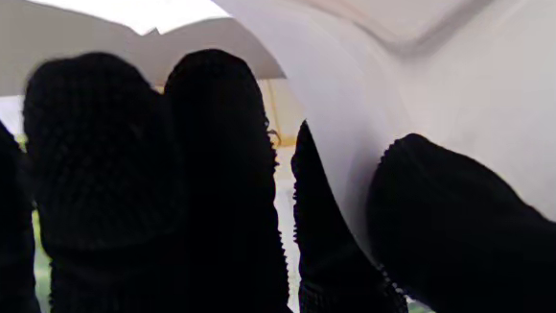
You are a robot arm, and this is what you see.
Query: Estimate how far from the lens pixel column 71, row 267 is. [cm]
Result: approximately 7.0 centimeters
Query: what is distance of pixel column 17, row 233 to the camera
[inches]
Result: approximately 3.1 inches
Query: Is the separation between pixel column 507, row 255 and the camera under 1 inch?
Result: no
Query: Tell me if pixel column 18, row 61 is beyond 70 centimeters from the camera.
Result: no
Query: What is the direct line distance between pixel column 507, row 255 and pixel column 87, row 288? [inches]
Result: approximately 2.2 inches
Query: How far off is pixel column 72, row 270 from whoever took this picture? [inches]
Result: approximately 2.7 inches
